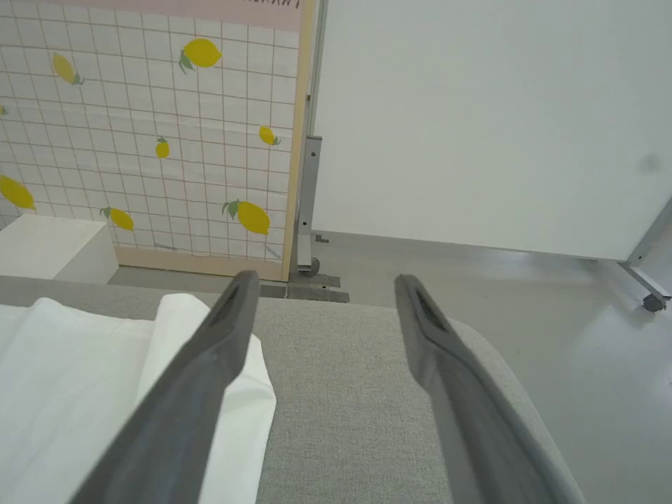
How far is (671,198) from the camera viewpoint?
1.101m

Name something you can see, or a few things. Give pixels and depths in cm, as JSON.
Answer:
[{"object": "white box", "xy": [42, 248], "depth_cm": 73.5}, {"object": "garment", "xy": [7, 379], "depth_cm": 26.3}]

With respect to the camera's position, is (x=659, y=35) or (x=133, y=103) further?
(x=659, y=35)

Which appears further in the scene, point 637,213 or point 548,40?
point 637,213

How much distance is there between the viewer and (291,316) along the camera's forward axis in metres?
0.402

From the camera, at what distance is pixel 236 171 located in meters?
0.792

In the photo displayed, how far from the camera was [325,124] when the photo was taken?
903 mm

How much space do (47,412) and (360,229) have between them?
923 millimetres

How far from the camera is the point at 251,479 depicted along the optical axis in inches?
9.56

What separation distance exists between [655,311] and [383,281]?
2.994 feet

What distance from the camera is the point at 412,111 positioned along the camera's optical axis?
0.900 metres

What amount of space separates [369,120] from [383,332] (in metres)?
0.662

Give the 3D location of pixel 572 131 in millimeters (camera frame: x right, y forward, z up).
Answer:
(639, 956, 326)

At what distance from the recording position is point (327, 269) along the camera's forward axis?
1.083m

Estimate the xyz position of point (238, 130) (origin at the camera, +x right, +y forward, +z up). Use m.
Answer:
(-0.213, 0.739, 0.264)

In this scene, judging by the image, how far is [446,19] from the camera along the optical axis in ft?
2.572

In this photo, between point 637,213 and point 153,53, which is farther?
point 637,213

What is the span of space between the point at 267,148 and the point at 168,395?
759 millimetres
